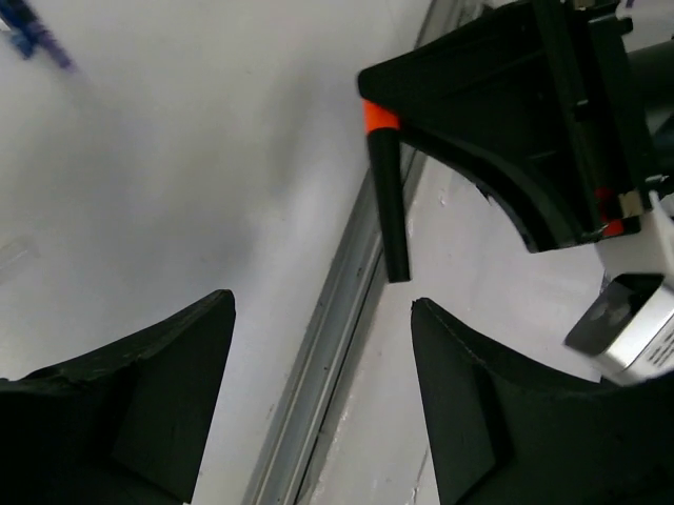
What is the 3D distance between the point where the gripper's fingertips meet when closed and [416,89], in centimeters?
10.7

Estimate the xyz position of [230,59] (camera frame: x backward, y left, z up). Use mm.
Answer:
(-305, 79, 146)

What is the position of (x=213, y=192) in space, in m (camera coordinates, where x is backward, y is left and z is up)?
(-0.303, 0.091, 0.047)

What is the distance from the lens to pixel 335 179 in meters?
0.370

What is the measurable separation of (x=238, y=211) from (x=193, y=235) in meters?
0.039

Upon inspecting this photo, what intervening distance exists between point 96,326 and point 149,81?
16.4 centimetres

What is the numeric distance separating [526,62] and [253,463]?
0.333m

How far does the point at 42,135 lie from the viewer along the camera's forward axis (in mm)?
239

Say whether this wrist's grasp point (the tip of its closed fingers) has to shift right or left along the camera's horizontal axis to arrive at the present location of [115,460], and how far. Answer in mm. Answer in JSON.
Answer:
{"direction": "left", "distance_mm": 33}

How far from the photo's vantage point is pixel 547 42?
0.518ft

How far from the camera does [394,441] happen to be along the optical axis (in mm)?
426

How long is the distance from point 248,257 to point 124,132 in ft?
0.395

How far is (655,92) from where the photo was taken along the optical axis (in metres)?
0.158

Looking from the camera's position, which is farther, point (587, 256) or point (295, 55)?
point (587, 256)

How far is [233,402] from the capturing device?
0.322 meters

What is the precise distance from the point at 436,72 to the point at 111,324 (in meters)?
0.243

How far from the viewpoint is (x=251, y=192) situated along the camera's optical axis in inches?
12.65

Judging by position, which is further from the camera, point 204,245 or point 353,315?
point 353,315

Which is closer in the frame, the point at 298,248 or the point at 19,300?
the point at 19,300

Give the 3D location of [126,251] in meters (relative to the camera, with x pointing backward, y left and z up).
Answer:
(-0.270, 0.138, 0.003)

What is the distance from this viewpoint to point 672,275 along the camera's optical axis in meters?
0.151

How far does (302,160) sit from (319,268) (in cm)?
9.4

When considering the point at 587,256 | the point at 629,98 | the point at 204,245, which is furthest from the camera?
the point at 587,256

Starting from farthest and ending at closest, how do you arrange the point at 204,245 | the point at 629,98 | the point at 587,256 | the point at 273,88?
the point at 587,256
the point at 273,88
the point at 204,245
the point at 629,98

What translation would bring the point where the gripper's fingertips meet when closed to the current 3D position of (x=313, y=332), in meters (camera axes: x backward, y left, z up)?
(-0.216, 0.015, -0.051)

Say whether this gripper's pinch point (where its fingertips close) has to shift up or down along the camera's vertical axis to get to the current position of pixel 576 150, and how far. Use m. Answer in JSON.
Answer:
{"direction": "up", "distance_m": 0.057}

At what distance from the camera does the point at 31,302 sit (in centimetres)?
24.0
